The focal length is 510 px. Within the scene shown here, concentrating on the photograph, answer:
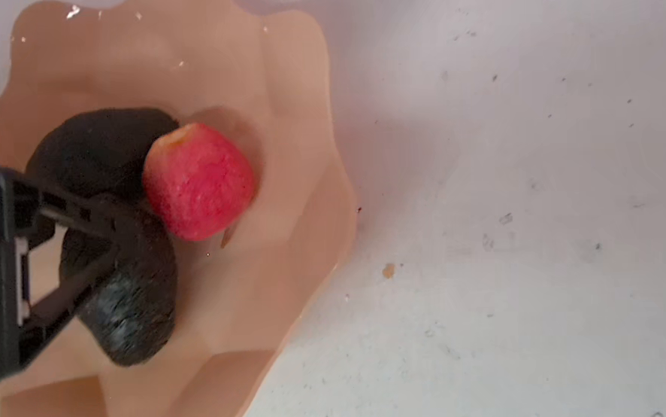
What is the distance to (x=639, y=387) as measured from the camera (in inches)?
9.80

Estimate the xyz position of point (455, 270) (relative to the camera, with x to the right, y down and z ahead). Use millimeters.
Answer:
(60, 30, 272)

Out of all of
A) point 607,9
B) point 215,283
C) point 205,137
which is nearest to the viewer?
point 205,137

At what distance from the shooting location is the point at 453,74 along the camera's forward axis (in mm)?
301

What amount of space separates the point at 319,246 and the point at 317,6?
6.69 inches

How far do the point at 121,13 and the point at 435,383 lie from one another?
0.26m

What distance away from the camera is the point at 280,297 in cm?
24.0

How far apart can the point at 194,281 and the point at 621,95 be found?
9.58 inches

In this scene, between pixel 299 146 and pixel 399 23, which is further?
pixel 399 23

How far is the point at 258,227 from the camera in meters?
0.27

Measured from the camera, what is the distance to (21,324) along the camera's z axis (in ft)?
0.53

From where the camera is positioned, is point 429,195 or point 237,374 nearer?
point 237,374

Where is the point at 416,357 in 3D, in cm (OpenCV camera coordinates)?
(3.9, 7.0, 26.4)

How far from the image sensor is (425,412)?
0.26 m

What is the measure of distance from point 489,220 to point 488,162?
3.0 centimetres

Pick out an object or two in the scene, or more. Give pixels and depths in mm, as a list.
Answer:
- peach fruit bowl (260,71): 276 mm

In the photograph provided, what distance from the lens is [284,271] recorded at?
0.25 m

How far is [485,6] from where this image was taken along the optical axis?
0.31m
